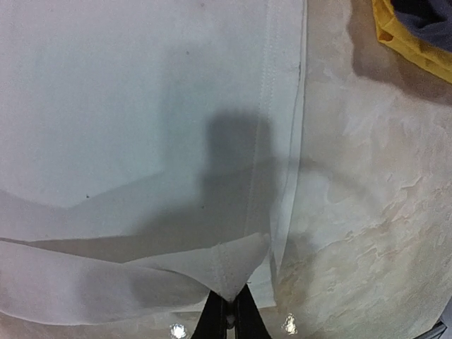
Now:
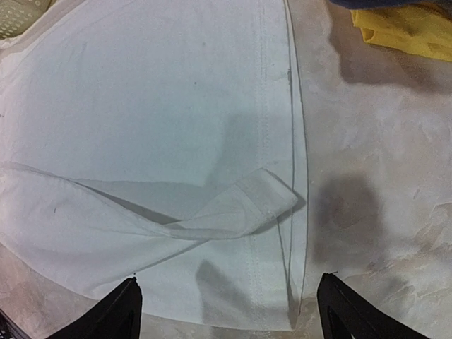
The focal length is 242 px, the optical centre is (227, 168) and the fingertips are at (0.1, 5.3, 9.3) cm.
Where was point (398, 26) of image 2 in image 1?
[415, 42]
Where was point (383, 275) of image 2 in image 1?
[357, 240]
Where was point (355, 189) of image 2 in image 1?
[347, 170]
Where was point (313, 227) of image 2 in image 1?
[310, 201]
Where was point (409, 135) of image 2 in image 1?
[393, 129]
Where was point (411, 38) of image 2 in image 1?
[418, 52]
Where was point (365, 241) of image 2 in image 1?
[348, 214]
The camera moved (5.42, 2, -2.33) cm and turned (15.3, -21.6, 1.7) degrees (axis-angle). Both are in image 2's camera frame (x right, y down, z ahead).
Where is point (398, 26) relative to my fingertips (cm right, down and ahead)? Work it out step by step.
In image 1: (415, 42)
Lens distortion: too large to triangulate
Depth by eye ~ 9.7 cm
Right of the camera ~ 9.8 cm
Down from the camera ~ -8.1 cm
From the fingertips = (right, down, depth) - fingertips = (9.8, -8.1, 9.7) - (0.1, 5.3, 9.3) = (9.7, -13.4, 0.4) cm
Would the fingertips close on that exact spot? no
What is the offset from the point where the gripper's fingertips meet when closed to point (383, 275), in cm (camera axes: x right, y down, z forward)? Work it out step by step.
In image 1: (357, 240)
Lens distortion: large, but it mostly cancels out here
With the camera's turn undone = (357, 240) rotated by (-15.3, 21.6, -1.7) degrees = (561, 361)
Disparity in x = 561 - 383 = 178 px
Pixels from centre = 561 - 227 = 334 px
Depth = (focal length * move right - pixels from centre * move ahead) / disparity = (242 * 5.42 - 334 * (-2.33)) / 178 = (1311.64 - (-778.22)) / 178 = 2089.86 / 178 = 11.7 cm
Right of the camera ~ 9.7 cm
Down from the camera ~ 6.6 cm
From the fingertips = (right, down, depth) - fingertips = (9.7, 6.6, 11.7) - (0.1, 5.3, 9.3) = (9.6, 1.3, 2.4) cm
Would the fingertips close on that exact spot? no
